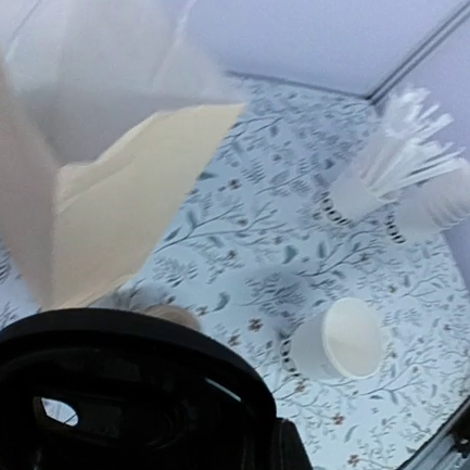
If the lens is focused on the white cup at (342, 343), should I tell the photographer to turn the focus farther or nearer to sharpen the lid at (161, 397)? Answer: nearer
Suppose both were swapped for identical balls at the same spots. Which ball would appear larger, the lid or the white cup? Answer: the lid
If the image were rotated 180 degrees, which side would the white cup be on, left or right? Answer: left
Should the camera swing left or right to bring the lid toward the centre of the view? Answer: left
Suppose someone mistakenly exchanged the positions of the white cup and the lid. Would the lid end up on the left or right of the white cup from this camera's view? Answer: right
